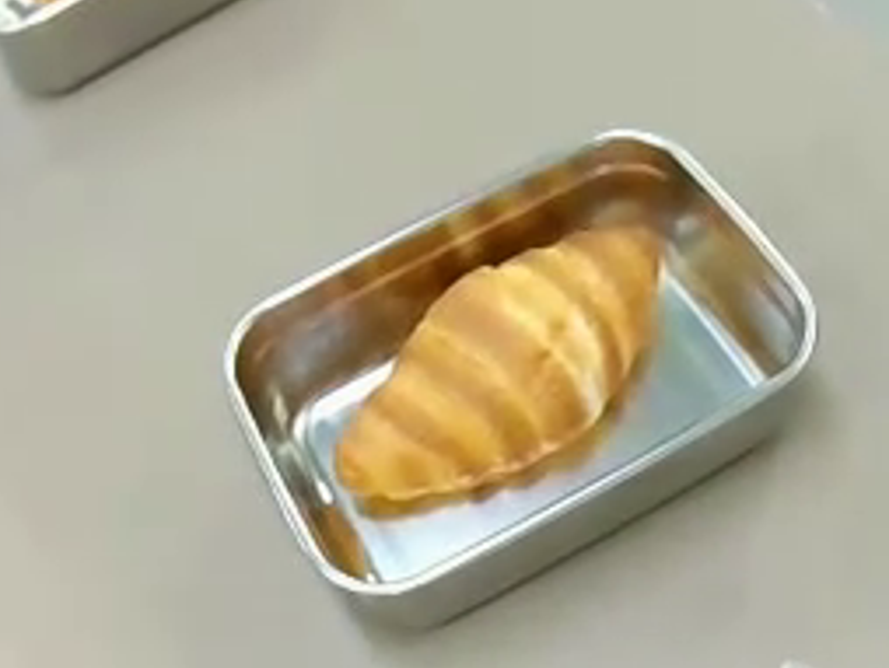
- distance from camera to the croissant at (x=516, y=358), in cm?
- roughly 43.6 centimeters
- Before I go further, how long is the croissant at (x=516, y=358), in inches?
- roughly 5.6 inches
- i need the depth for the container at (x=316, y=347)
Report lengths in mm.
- roughly 465 millimeters
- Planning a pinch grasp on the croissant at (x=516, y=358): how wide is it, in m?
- roughly 0.070 meters
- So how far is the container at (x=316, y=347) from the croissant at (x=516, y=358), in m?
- roughly 0.077 meters
